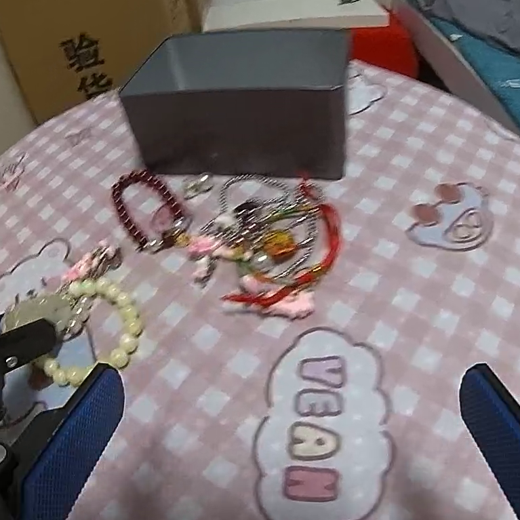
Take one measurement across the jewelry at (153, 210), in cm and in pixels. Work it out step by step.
Physical span ≈ 3.9 cm
Edges: (125, 229), (175, 196)
Span in the image = √((175 − 125)² + (229 − 196)²) = 60 px
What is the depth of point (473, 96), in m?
1.010
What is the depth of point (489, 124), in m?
0.303
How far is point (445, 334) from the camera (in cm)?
19.6
